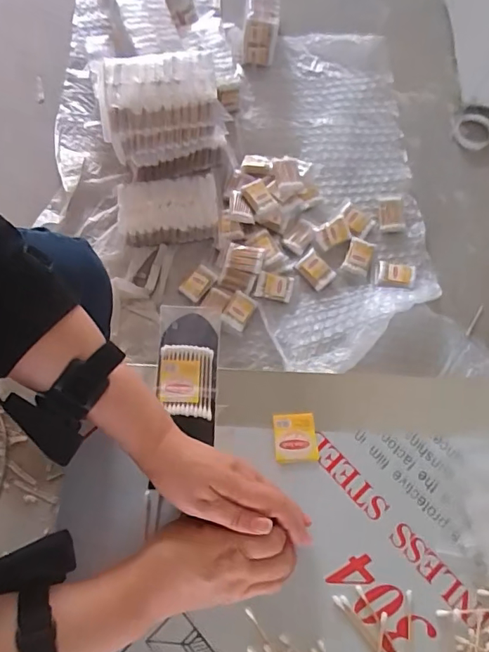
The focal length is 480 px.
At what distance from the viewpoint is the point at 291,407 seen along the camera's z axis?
48.5 cm

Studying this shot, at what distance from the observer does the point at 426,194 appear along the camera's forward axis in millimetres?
1103

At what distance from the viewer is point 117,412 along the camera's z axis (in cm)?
38.4

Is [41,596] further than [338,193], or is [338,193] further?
[338,193]

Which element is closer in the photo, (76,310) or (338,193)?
(76,310)

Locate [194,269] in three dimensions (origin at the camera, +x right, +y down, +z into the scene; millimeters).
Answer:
(-107, -117, 997)

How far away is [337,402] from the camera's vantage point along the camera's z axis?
488mm

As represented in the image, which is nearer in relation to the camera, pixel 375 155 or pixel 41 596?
pixel 41 596

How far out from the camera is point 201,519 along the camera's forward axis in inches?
15.42

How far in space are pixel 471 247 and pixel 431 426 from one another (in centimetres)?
68.3

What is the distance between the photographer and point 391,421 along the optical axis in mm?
485

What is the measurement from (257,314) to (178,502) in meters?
0.628

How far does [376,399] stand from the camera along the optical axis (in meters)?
0.487

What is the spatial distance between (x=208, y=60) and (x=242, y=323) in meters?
0.492

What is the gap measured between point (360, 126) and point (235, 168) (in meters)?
0.308

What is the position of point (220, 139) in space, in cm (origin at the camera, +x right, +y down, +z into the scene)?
(-5.2, -39.1, 102.2)

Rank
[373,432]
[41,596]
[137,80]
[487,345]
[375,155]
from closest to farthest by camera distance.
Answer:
[41,596] → [373,432] → [137,80] → [487,345] → [375,155]

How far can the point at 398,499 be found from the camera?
466 millimetres

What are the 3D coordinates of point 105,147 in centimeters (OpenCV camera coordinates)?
(-31.7, -40.1, 107.4)

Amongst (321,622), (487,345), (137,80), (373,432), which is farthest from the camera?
(487,345)

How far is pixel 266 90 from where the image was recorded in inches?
44.83

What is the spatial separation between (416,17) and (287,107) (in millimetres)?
479

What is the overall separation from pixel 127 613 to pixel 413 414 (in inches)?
12.43
